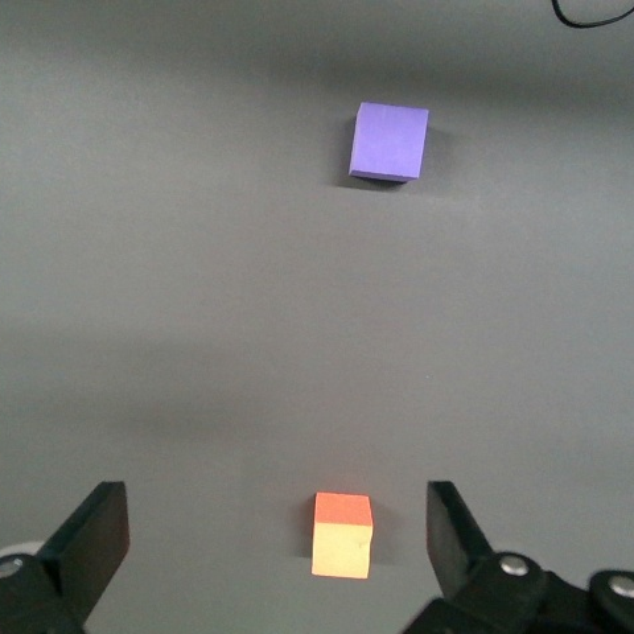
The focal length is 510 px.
**Question:** What's the spatial distance between the orange block at 342,536 and the purple block at 388,140?
**Answer:** 40.0 cm

**Question:** How wide is the purple block at 388,140, for grasping purposes?
**Answer:** 6.5 cm

**Question:** Please report the distance between the lens and the purple block at 388,140.
**Answer:** 46.5 cm

